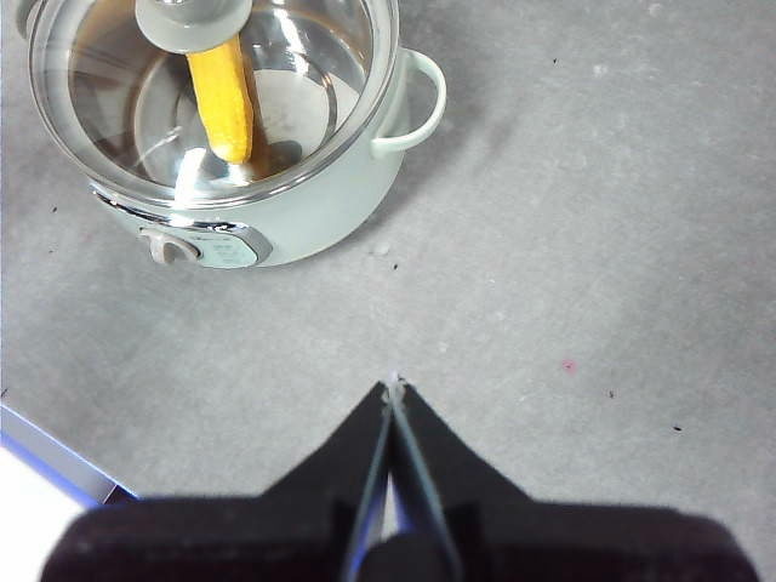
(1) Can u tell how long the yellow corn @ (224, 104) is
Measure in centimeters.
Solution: 7.4 centimeters or so.
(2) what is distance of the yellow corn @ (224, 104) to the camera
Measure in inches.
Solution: 14.1 inches or so.
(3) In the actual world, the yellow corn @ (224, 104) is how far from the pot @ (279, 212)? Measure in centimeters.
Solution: 8.2 centimeters
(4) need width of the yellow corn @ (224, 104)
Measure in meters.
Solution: 0.035 meters, roughly.
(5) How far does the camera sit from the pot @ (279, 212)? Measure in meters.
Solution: That's 0.347 meters.
